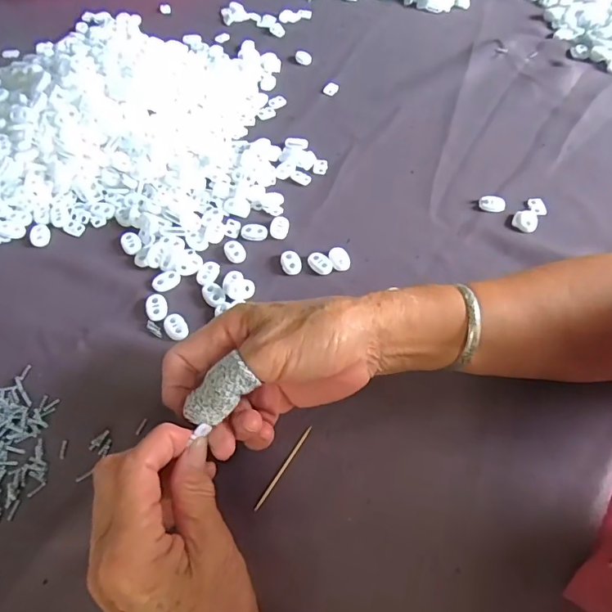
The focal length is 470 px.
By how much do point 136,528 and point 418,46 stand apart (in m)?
0.590

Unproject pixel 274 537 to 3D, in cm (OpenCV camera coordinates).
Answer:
(-1.8, 13.6, 27.8)

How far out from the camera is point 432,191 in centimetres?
44.3

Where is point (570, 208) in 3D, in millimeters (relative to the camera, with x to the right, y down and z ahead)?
(240, -89, 429)

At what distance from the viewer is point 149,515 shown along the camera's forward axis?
21.3 centimetres

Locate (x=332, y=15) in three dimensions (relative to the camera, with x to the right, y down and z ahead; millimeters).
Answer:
(35, -378, 618)

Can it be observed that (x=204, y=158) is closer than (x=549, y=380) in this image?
No

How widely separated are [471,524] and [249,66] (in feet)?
1.660

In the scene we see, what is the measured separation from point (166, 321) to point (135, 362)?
0.037 meters

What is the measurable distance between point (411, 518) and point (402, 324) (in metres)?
0.117

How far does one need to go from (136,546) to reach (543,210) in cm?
40.5

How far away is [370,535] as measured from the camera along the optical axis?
0.921 ft

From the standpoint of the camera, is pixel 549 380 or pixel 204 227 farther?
pixel 204 227

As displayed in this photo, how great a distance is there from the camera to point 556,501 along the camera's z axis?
28.7cm

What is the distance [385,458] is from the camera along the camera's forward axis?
0.988ft

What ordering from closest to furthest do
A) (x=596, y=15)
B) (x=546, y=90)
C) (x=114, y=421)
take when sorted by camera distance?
1. (x=114, y=421)
2. (x=546, y=90)
3. (x=596, y=15)

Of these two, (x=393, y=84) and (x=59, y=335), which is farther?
(x=393, y=84)

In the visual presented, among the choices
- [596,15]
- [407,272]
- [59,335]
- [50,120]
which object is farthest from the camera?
[596,15]

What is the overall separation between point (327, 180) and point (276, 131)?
8.9 centimetres

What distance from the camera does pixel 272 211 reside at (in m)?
0.424

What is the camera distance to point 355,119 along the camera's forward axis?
50.0 centimetres

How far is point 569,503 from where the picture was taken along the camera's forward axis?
0.288 metres

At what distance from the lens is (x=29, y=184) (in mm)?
423
